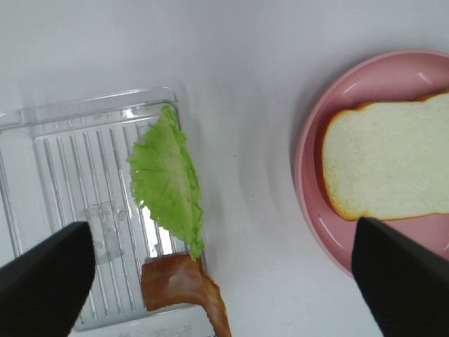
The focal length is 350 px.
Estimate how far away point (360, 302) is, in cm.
32.3
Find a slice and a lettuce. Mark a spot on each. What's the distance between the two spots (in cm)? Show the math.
Slice: pixel (386, 154), depth ≈ 29.1 cm
Lettuce: pixel (164, 179), depth ≈ 28.6 cm
Offset in the image plane ≈ 18.6 cm
Depth offset = 29.1 − 28.6 = 0.5 cm
Distance = √(offset in the image plane² + depth offset²) = √(18.6² + 0.5²) = 18.6 cm
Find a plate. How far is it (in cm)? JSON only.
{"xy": [409, 74], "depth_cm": 30.7}
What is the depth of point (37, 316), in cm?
8.6
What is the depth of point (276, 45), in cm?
31.0
